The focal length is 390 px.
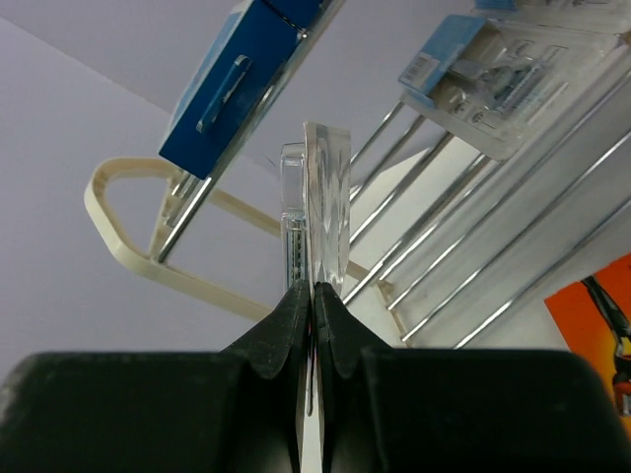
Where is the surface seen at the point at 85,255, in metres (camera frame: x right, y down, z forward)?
(-0.349, 0.031, 0.588)

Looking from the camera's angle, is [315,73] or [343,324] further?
[315,73]

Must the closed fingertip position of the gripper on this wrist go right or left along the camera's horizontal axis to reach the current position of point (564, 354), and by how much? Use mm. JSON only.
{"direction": "right", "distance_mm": 25}

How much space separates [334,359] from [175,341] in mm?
625

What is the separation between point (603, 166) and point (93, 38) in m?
0.745

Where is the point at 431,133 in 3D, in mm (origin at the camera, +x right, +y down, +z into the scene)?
(206, -177, 675)

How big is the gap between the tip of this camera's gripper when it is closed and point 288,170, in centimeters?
5.6

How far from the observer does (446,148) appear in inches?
25.74

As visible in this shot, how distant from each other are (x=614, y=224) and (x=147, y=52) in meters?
0.684

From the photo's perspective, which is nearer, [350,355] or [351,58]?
[350,355]

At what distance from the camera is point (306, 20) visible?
24.0 centimetres

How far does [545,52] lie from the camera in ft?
0.936

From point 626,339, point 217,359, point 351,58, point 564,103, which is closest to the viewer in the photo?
point 217,359

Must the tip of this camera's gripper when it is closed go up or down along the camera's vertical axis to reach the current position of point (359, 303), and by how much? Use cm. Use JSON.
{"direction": "down", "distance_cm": 9.6}

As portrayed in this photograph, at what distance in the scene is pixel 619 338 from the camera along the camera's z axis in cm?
32.0

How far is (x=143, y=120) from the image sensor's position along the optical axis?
704mm

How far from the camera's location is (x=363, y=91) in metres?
0.622

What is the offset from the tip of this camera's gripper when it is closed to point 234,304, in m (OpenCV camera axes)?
(-0.065, 0.041, 0.183)

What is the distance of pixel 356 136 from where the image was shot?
709 mm

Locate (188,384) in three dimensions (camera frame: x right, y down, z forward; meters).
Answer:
(-0.010, 0.012, 0.032)

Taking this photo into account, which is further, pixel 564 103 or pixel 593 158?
pixel 593 158

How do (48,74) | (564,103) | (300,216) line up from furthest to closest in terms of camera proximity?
1. (48,74)
2. (564,103)
3. (300,216)

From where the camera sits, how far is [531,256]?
1.447 feet

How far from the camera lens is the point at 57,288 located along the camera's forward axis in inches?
21.84

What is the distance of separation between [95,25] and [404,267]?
2.009ft

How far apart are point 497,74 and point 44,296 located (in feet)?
2.022

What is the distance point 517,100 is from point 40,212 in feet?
2.051
